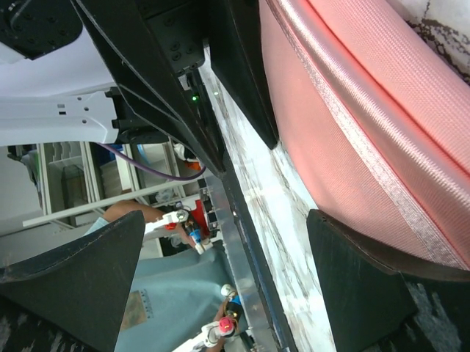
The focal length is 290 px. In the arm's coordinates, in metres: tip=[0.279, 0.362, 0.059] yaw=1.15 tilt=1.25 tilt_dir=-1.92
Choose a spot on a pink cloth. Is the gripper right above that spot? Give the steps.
Pink cloth: pixel (372, 111)
Where the gripper would land: (306, 190)
Offset right in the image ≈ 0.022 m
Offset up in the image ≈ 0.074 m
Image right, in the arm's axes = (cos(yaw), sin(yaw)) = (cos(1.15), sin(1.15)) = (0.408, 0.913)
Image up, in the arm's axes = (-sin(yaw), cos(yaw)) = (-0.913, 0.408)
Move = offset right * image right + offset up * image up = 0.022 * (0.408, 0.913) + 0.074 * (-0.913, 0.408) = (-0.059, 0.050) m
Goal = tip + move = (0.279, 0.362) + (-0.059, 0.050) = (0.220, 0.412) m
Distance to move = sqrt((-0.059)^2 + 0.050^2) = 0.077 m
Lined up (within 0.02 m)? 0.077 >= 0.02, so no
